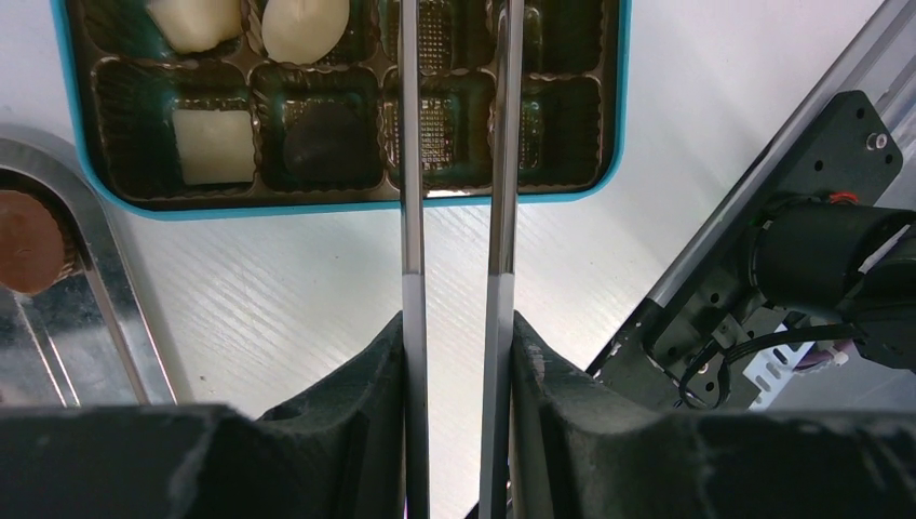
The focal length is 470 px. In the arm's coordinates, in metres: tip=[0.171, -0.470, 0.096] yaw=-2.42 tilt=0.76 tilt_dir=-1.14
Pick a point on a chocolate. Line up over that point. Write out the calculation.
Chocolate: pixel (325, 143)
Where the gripper would land: (416, 272)
Offset right in the picture ≈ -0.040 m
Offset up in the picture ≈ 0.059 m
Picture right, in the arm's axes = (cos(yaw), sin(yaw)) = (cos(-2.42), sin(-2.42)) = (-0.751, -0.661)
Picture up, in the arm's axes = (-sin(yaw), cos(yaw)) = (0.661, -0.751)
Move = offset right × picture right + offset up × picture up = -0.040 × (-0.751, -0.661) + 0.059 × (0.661, -0.751) = (0.069, -0.018) m
Goal = tip + move = (0.171, -0.470) + (0.069, -0.018) = (0.240, -0.488) m
Length of the move = √(0.069² + (-0.018)²) = 0.071 m
Lined up to begin with (within 0.02 m)? 0.071 ≥ 0.02, so no
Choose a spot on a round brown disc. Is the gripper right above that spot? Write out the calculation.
Round brown disc: pixel (36, 258)
Where the gripper would land: (416, 272)
Offset right in the picture ≈ -0.145 m
Offset up in the picture ≈ 0.017 m
Picture right, in the arm's axes = (cos(yaw), sin(yaw)) = (cos(-2.42), sin(-2.42)) = (-0.751, -0.661)
Picture up, in the arm's axes = (-sin(yaw), cos(yaw)) = (0.661, -0.751)
Move = offset right × picture right + offset up × picture up = -0.145 × (-0.751, -0.661) + 0.017 × (0.661, -0.751) = (0.120, 0.083) m
Goal = tip + move = (0.171, -0.470) + (0.120, 0.083) = (0.291, -0.387) m
Length of the move = √(0.120² + 0.083²) = 0.146 m
Lined up (within 0.02 m)? 0.146 ≥ 0.02, so no
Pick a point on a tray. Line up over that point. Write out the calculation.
Tray: pixel (135, 81)
Where the gripper would land: (416, 272)
Offset right in the picture ≈ -0.098 m
Offset up in the picture ≈ 0.077 m
Picture right, in the arm's axes = (cos(yaw), sin(yaw)) = (cos(-2.42), sin(-2.42)) = (-0.751, -0.661)
Picture up, in the arm's axes = (-sin(yaw), cos(yaw)) = (0.661, -0.751)
Move = offset right × picture right + offset up × picture up = -0.098 × (-0.751, -0.661) + 0.077 × (0.661, -0.751) = (0.124, 0.007) m
Goal = tip + move = (0.171, -0.470) + (0.124, 0.007) = (0.295, -0.463) m
Length of the move = √(0.124² + 0.007²) = 0.124 m
Lined up to begin with (within 0.02 m)? 0.124 ≥ 0.02, so no
